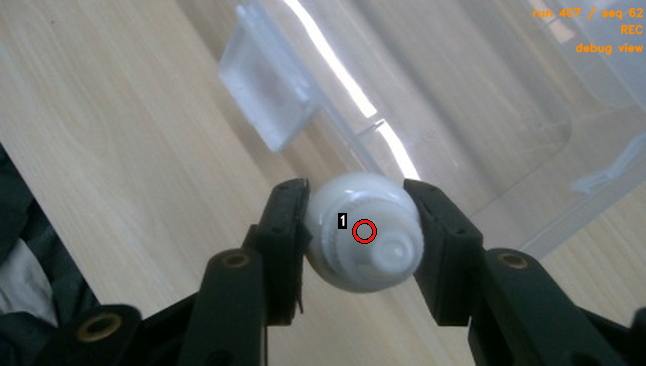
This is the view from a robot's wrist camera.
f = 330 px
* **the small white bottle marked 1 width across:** 28 millimetres.
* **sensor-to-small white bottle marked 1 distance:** 73 millimetres.
